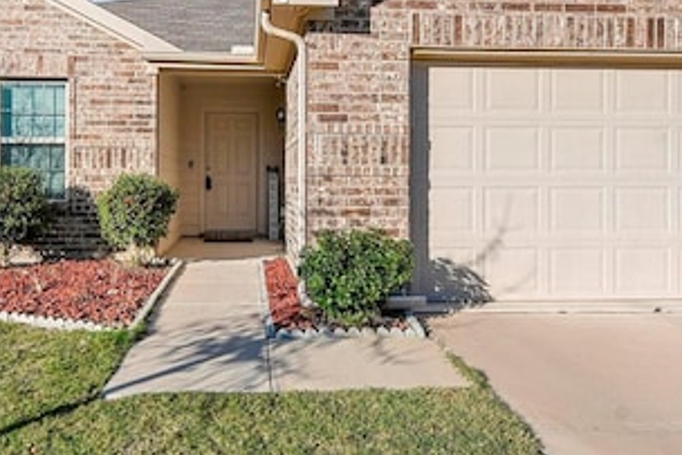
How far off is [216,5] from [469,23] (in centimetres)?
904

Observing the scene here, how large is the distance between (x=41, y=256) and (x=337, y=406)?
21.3 ft

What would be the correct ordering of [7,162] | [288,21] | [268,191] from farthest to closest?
[268,191], [7,162], [288,21]

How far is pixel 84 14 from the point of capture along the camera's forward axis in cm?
919

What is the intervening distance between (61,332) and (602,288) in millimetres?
5249

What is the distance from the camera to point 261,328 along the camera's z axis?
615 centimetres

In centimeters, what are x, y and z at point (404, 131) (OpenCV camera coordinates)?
(58, -93, 669)

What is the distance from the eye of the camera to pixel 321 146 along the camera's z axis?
259 inches

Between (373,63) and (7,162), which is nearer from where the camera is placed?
(373,63)

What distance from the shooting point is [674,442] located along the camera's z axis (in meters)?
4.10

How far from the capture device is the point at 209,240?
12.8m

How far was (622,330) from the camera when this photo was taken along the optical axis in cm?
649

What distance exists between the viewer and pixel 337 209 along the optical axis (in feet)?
21.8

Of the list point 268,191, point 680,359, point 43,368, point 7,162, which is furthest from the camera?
point 268,191

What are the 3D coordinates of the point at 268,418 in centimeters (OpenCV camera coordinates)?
(-43, 109, 410)

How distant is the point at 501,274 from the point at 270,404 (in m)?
3.63

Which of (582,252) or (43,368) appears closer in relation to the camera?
(43,368)

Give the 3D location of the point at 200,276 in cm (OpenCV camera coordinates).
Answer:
(-178, 61, 875)

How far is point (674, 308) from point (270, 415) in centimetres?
482

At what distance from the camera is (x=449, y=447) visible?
3.81 meters

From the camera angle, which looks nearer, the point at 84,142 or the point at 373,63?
the point at 373,63

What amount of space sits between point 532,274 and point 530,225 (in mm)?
499

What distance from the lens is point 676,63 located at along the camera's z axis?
7295 mm
